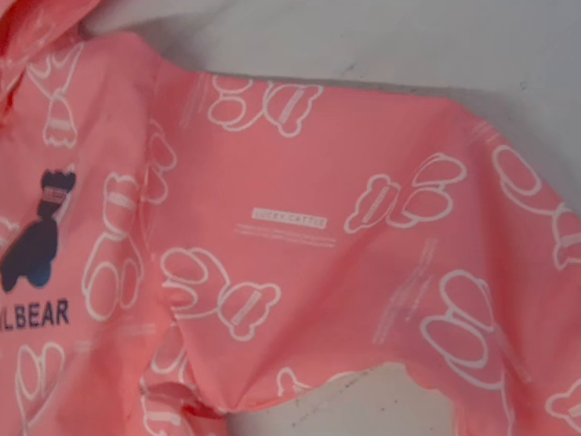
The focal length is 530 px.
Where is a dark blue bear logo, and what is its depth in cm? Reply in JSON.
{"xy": [29, 258], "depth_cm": 30.6}
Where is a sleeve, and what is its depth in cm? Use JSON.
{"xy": [357, 234], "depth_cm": 26.1}
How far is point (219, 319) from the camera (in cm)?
27.3
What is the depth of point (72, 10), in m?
0.317
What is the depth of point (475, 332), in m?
0.214
